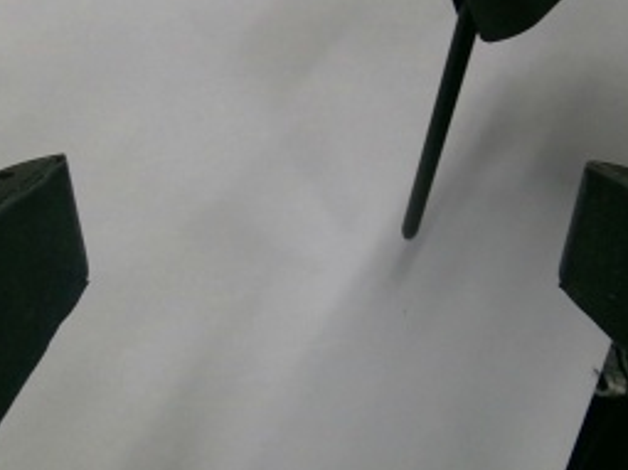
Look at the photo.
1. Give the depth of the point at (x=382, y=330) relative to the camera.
~20.5 centimeters
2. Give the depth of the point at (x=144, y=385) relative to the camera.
~17.5 centimeters
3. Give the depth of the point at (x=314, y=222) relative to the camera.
~21.8 centimeters
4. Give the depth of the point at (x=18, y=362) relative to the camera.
~7.4 centimeters
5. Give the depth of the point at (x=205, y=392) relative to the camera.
~18.0 centimeters
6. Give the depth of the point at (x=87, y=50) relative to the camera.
~22.7 centimeters
